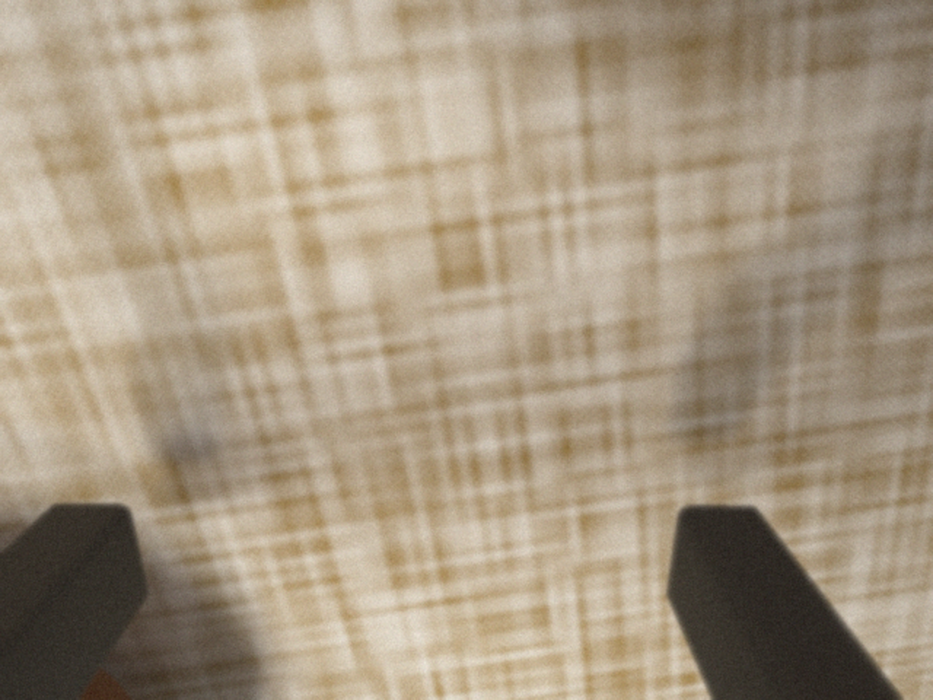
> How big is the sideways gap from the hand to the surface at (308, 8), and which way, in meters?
left: 0.011 m
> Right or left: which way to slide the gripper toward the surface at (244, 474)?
left
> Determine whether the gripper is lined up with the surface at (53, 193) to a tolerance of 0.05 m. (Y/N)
N
